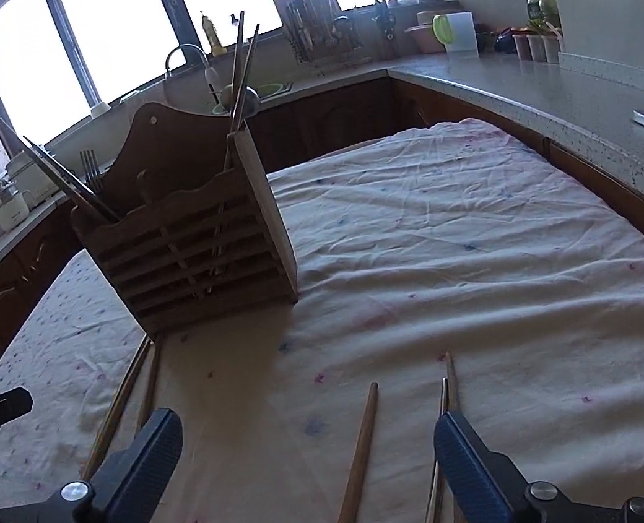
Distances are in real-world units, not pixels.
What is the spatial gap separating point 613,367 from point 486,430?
8.7cm

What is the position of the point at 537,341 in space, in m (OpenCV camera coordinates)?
(0.128, 0.043, 0.196)

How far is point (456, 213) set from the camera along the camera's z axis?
1.124 ft

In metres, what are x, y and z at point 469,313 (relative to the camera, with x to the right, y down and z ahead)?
(0.096, 0.032, 0.232)

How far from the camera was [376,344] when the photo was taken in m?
0.235

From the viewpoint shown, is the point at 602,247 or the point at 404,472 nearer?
the point at 404,472

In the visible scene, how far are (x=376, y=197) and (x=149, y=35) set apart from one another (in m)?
1.961

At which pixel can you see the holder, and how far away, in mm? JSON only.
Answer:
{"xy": [198, 231], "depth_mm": 264}

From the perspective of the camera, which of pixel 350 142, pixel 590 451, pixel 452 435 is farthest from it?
pixel 350 142

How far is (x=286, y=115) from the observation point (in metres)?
1.256

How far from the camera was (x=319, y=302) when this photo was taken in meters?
0.288

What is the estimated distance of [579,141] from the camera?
13.00 inches

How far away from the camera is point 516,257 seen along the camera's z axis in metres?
0.261

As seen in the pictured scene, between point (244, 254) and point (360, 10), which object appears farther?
point (360, 10)

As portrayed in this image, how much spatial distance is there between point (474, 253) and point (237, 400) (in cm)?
20.6

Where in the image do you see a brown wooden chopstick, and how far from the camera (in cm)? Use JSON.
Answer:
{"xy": [347, 517], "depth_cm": 14.5}

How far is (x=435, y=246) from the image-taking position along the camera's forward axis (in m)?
0.307

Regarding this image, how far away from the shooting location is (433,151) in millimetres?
486

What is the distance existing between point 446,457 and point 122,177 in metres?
0.314
